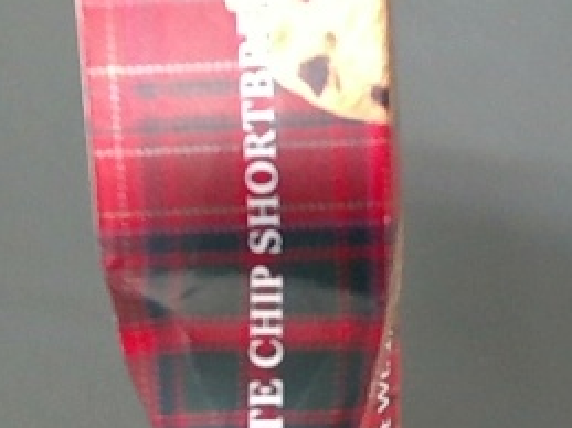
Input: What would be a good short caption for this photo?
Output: Red tartan chip shortbread package
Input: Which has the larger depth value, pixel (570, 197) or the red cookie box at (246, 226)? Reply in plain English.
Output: The farther one is pixel (570, 197).
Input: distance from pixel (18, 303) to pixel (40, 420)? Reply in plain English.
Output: It's about 7.4 cm.
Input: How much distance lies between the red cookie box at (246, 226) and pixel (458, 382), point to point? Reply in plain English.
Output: Approximately 39.1 cm.
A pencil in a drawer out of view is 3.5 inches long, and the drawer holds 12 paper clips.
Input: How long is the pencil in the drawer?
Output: The pencil is 3.5 inches long.
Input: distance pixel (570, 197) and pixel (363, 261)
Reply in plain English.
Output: My estimate is 37.5 cm.
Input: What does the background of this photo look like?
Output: The background is a plain, blurry grey surface.
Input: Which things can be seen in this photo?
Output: Only a shiny red plaid shortbread package, with a chocolate chip cookie pictured on it, is in view.
